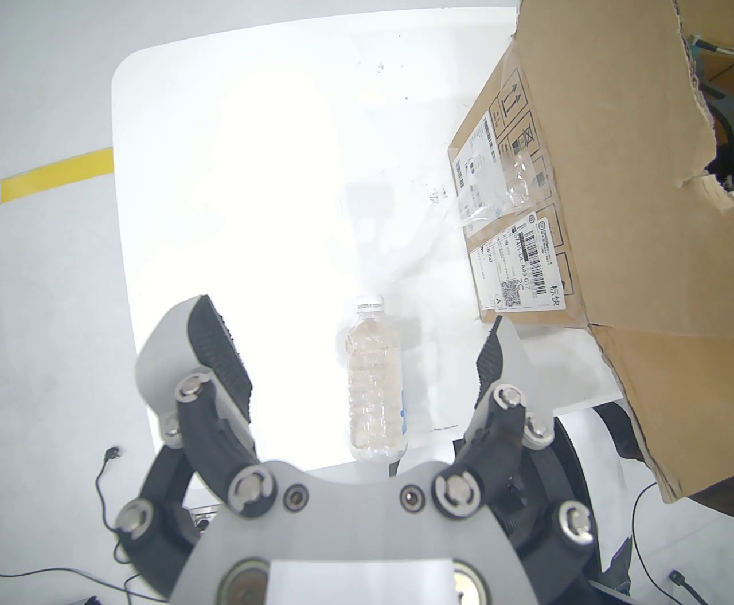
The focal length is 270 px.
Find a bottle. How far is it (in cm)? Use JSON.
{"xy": [378, 437], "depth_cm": 28.6}
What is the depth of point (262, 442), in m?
0.34
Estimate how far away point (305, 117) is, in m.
0.35
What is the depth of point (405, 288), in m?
0.35
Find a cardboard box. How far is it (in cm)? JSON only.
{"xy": [592, 93], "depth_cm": 13.5}
